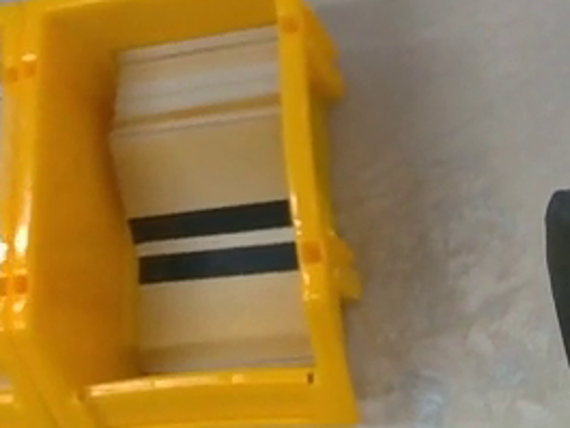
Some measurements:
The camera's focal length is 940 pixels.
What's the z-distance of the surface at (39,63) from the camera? Depth: 38 cm.
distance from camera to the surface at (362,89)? Depth: 42 cm.
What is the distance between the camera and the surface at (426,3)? The camera is 42 cm from the surface at (426,3).
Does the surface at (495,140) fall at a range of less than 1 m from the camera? yes
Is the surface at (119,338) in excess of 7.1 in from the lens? yes
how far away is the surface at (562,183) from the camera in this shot I'd estimate 39 cm.
